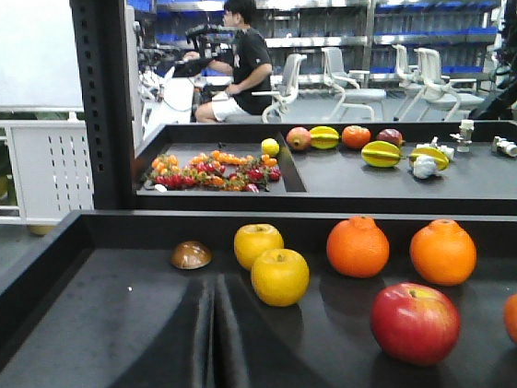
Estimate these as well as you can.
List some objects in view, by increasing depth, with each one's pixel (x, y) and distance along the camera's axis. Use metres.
1. red apple: [417, 324]; 0.510 m
2. yellow apple: [280, 277]; 0.633 m
3. orange fruit: [442, 252]; 0.683 m
4. orange fruit: [356, 247]; 0.711 m
5. yellow apple: [251, 241]; 0.735 m
6. brown mushroom: [189, 254]; 0.780 m
7. red cherry tomato: [253, 175]; 1.214 m
8. red cherry tomato: [275, 174]; 1.268 m
9. red apple: [393, 135]; 1.454 m
10. small yellow lemon: [270, 146]; 1.455 m
11. red apple: [298, 138]; 1.521 m

